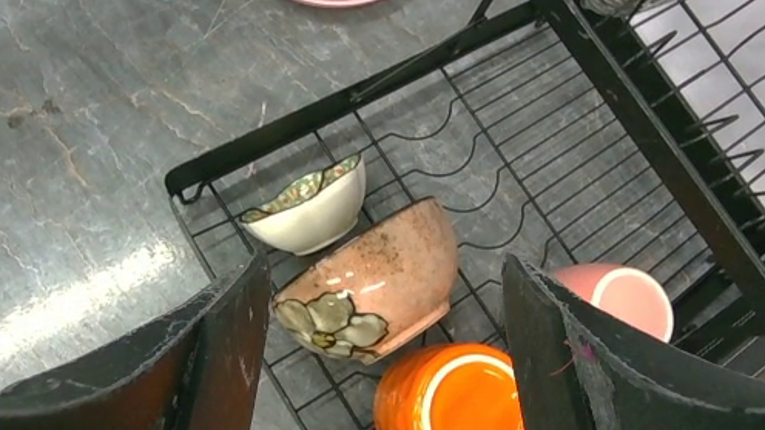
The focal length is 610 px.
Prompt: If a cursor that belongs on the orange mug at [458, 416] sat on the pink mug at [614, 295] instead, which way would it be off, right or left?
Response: right

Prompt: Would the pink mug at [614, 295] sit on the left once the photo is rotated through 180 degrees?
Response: yes

